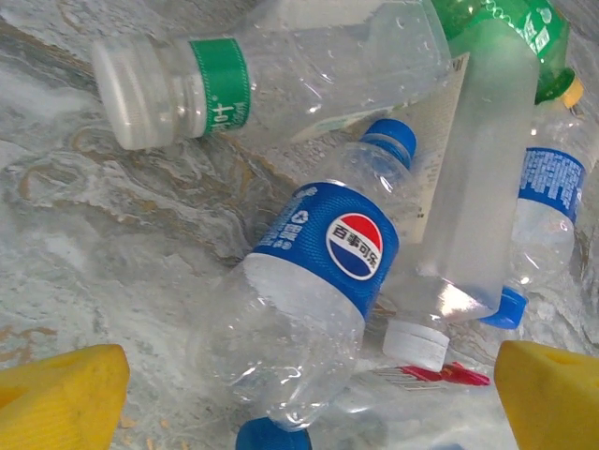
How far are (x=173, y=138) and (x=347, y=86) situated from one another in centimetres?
7.5

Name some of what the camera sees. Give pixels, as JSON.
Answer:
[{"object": "green neck band", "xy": [222, 82]}]

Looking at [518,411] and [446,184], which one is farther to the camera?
[446,184]

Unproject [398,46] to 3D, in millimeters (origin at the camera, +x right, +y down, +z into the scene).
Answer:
(44, -83, 170)

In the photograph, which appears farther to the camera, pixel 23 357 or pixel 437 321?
pixel 437 321

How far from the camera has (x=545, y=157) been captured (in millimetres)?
231

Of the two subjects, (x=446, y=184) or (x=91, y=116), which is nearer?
(x=91, y=116)

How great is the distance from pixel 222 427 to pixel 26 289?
0.326ft

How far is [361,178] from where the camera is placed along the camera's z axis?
0.156m

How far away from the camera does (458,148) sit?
194mm

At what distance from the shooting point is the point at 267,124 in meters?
0.156

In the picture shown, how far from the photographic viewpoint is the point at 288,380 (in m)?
0.126

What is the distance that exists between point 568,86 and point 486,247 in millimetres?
176

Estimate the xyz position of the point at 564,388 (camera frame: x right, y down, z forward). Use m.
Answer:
(0.049, 0.031, 0.069)

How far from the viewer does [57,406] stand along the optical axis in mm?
70

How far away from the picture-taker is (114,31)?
0.165m

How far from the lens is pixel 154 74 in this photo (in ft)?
0.409

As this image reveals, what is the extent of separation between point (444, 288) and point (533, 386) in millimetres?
94
